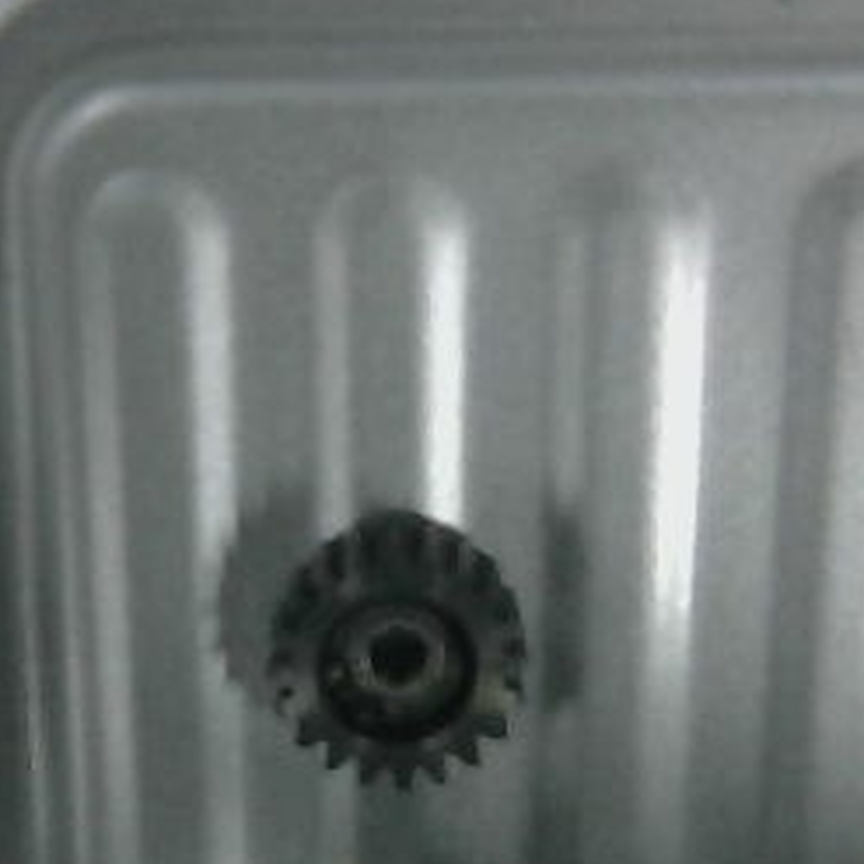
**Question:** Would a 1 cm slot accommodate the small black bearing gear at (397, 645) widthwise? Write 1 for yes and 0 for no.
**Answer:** 0

